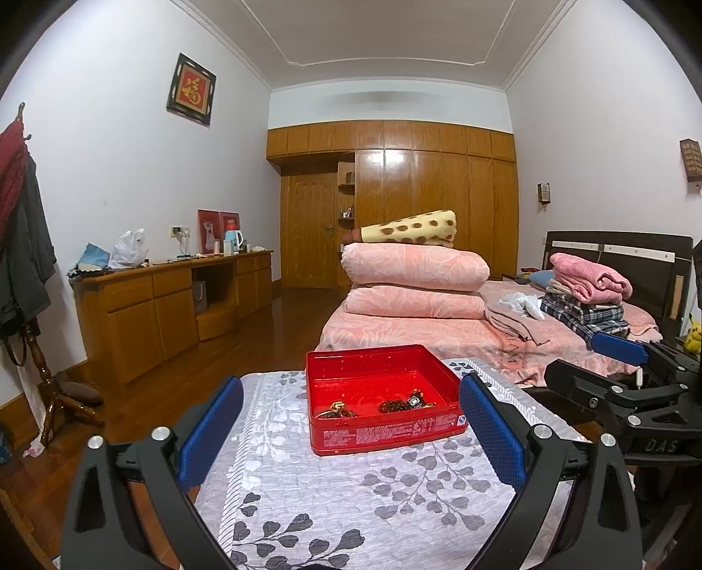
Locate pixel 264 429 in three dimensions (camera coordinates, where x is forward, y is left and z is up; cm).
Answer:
(37.1, 13.6, -20.5)

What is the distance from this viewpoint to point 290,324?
244.4 cm

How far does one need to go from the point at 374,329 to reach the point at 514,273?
3.182 metres

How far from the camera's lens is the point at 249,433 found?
35.7cm

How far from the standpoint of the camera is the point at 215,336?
6.325 ft

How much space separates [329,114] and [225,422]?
4.093m

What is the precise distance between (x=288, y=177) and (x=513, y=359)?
4082mm

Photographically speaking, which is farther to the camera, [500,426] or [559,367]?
[559,367]

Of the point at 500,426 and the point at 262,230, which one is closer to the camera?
the point at 500,426

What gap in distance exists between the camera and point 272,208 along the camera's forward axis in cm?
381.9

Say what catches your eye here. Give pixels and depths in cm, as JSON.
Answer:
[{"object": "grey leaf-pattern cloth", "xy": [351, 496], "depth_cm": 25.6}, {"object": "red tin box", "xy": [386, 434], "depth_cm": 33.4}, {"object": "bed", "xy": [439, 333], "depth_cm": 99.4}]

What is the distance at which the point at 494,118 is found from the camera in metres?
2.837

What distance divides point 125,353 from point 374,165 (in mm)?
3388

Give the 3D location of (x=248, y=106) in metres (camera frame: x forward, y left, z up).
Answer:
(2.675, 1.352, 2.518)

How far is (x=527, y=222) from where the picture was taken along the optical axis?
2867 millimetres

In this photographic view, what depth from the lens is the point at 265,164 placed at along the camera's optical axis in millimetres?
3424

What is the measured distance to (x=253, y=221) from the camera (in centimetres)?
331.4

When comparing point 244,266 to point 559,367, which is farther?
point 244,266
